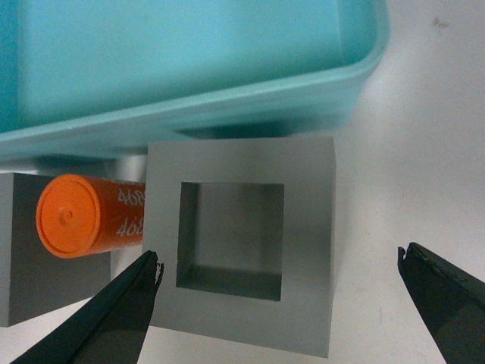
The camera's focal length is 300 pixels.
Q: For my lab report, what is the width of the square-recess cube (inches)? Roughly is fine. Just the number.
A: 4
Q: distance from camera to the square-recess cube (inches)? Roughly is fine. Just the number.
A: 5
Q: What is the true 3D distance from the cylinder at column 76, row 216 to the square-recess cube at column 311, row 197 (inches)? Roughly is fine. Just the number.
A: 5
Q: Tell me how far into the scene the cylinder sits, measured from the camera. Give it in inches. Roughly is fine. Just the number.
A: 6
